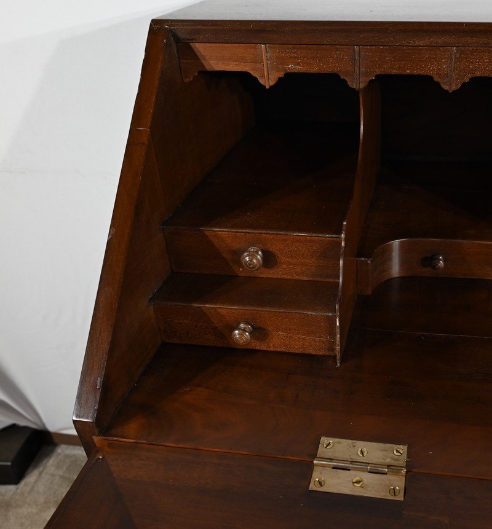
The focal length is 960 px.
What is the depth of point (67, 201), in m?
1.216
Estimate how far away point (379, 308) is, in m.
0.931
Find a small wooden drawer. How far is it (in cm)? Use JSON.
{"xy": [250, 308], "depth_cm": 87.3}
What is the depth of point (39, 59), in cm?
111.1
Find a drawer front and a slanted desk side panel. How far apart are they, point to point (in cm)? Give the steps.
Drawer front: pixel (259, 322), depth ≈ 88.1 cm
Slanted desk side panel: pixel (139, 216), depth ≈ 85.8 cm
Offset in the image plane ≈ 14.5 cm
Depth offset = 88.1 - 85.8 = 2.3 cm
Straight-line distance = sqrt(offset in the image plane^2 + depth offset^2) = sqrt(14.5^2 + 2.3^2) = 14.7 cm
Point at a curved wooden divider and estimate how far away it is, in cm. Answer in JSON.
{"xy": [358, 210], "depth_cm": 90.2}
